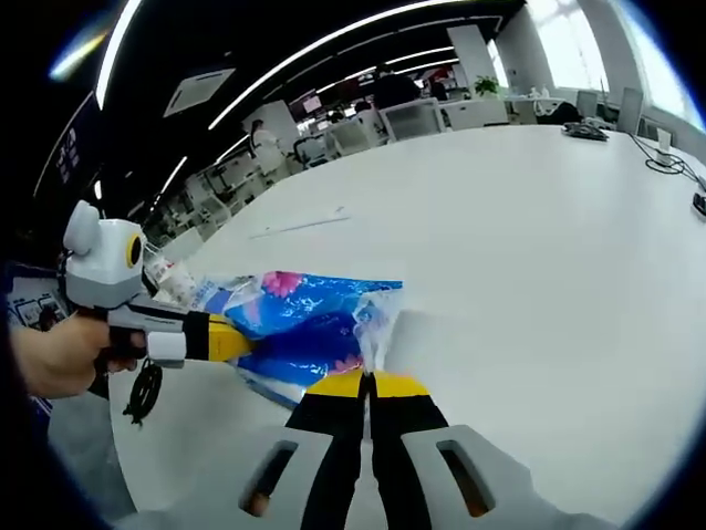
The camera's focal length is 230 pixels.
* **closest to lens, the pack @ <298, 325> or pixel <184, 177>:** The pack @ <298, 325>.
